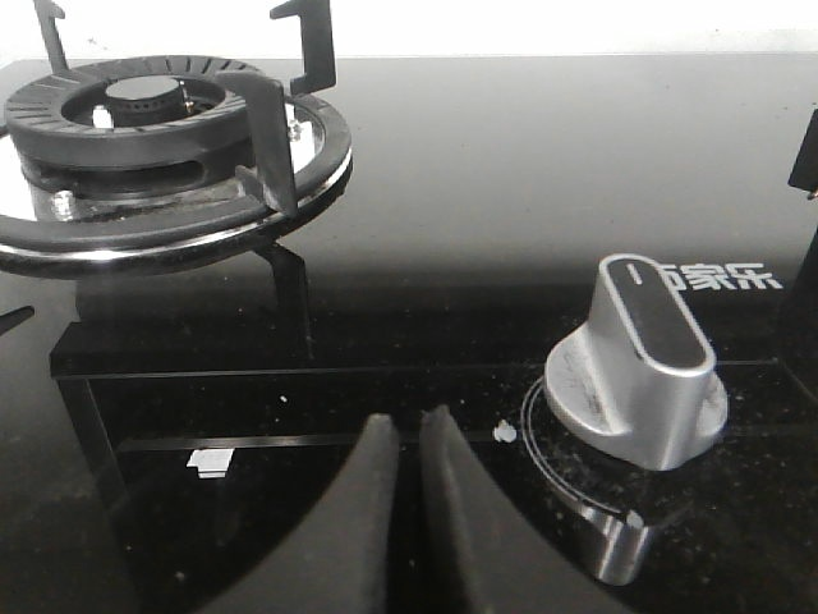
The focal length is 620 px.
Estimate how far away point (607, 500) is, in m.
0.145
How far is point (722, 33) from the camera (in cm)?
57.1
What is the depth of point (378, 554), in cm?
6.9
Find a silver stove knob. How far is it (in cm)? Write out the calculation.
Location: (634, 389)
Edge pixels: (603, 450), (684, 304)
Size in pixels = √((684 - 603)² + (450 - 304)²) = 167 px
Physical size ≈ 3.8 cm
Distance = focal length × physical size / size in pixels = 620 × 3.8 / 167 = 14.1 cm
